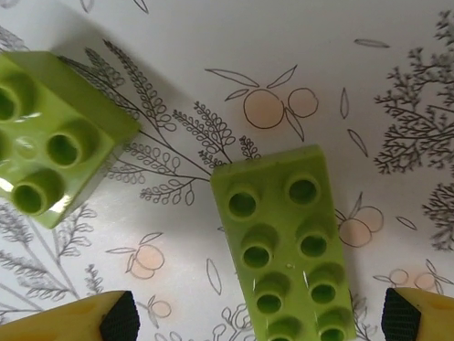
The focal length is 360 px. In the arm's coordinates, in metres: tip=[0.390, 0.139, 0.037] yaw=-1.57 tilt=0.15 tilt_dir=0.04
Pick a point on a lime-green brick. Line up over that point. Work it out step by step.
Lime-green brick: at (273, 198)
Going straight down, the gripper lands at: (260, 286)
Gap right in the image ~ 0.004 m
Gap up in the image ~ 0.026 m
Image right, in the arm's axes = (cos(yaw), sin(yaw)) = (cos(-1.57), sin(-1.57)) = (0.001, -1.000)
Image up, in the arm's axes = (-sin(yaw), cos(yaw)) = (1.000, 0.001)
Move = gap right * image right + gap up * image up = 0.004 * (0.001, -1.000) + 0.026 * (1.000, 0.001) = (0.026, -0.004) m
Goal = tip + move = (0.390, 0.139) + (0.026, -0.004) = (0.416, 0.135) m
Distance to move = sqrt(0.026**2 + (-0.004)**2) = 0.026 m
Lined up before the move (within 0.02 m)? 0.026 >= 0.02, so no
